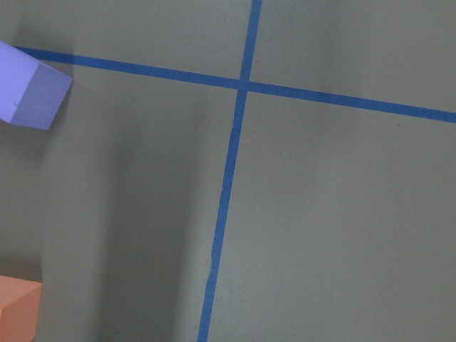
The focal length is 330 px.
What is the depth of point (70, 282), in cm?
35.1
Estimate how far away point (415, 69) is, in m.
0.339
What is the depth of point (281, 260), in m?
0.346
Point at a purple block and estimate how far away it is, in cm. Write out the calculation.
Position in the image: (33, 88)
Opposite edges: (6, 121), (36, 60)
Span in the image = sqrt((36 - 6)^2 + (121 - 60)^2) = 68 px
Real span ≈ 6.0 cm
Distance = focal length * real span / span in the image = 330 * 6.0 / 68 = 29.1 cm
